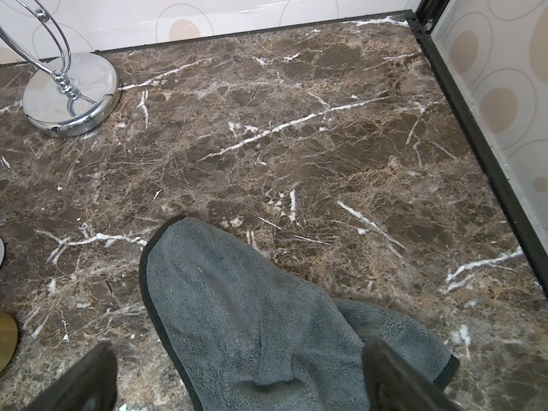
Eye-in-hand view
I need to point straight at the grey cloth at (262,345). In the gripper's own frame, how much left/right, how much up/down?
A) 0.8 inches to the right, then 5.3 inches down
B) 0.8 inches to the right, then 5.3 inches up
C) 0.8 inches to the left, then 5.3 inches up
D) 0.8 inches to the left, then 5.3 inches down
A) 0.8 inches to the right, then 5.3 inches down
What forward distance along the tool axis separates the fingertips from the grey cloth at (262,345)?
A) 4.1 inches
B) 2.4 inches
A) 4.1 inches
